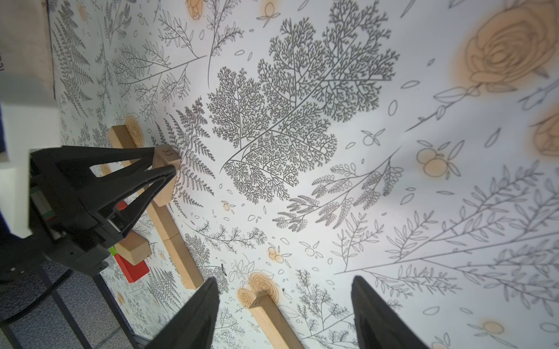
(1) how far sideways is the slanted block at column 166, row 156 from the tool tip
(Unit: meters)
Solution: 0.128m left.
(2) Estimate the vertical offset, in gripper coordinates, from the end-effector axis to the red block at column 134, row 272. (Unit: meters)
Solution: 0.226m down.
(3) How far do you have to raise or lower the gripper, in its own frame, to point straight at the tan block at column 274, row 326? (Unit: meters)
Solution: 0.134m down.
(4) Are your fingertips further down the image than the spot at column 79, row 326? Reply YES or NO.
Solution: NO.
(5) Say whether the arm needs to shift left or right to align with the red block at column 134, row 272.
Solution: Left.
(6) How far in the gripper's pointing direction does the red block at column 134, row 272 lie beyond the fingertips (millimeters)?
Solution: 187mm.
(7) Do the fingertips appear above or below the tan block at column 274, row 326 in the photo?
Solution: Above.
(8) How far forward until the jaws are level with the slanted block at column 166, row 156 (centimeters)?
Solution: 13.4cm.
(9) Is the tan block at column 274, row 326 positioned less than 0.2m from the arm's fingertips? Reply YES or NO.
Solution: YES.
